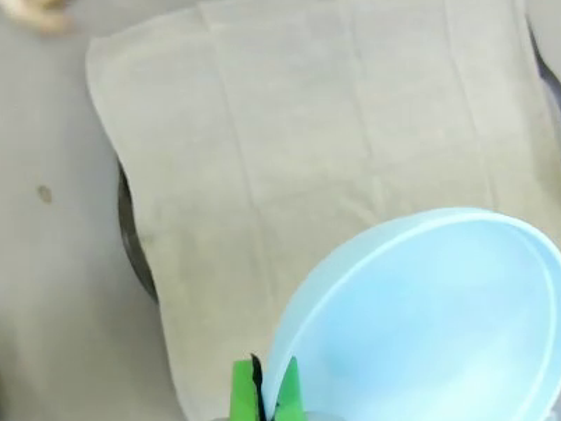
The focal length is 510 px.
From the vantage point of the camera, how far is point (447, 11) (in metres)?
0.422

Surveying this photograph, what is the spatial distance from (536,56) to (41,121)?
1.491 ft

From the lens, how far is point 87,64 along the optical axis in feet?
1.213

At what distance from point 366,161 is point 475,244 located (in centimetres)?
26.1

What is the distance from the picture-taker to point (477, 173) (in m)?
0.423

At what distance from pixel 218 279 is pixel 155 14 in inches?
8.86

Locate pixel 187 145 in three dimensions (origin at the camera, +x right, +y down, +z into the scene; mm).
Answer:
(-72, -51, 389)

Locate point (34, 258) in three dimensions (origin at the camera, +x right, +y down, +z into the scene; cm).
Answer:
(-20.1, 4.0, 37.9)

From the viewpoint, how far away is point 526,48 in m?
0.428

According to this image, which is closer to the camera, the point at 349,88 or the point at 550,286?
the point at 550,286

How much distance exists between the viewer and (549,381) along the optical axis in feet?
0.538

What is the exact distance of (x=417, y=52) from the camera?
417 mm

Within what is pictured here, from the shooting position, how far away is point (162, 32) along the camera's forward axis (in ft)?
1.257

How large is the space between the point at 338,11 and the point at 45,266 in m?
0.330

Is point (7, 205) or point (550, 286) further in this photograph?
point (7, 205)

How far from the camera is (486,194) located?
1.394ft

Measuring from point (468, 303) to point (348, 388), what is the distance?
0.048 m

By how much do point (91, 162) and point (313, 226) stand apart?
185 millimetres

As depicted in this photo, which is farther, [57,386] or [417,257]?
[57,386]

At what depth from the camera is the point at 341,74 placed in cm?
40.8

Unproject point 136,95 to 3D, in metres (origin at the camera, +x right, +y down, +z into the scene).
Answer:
(-0.113, -0.091, 0.382)
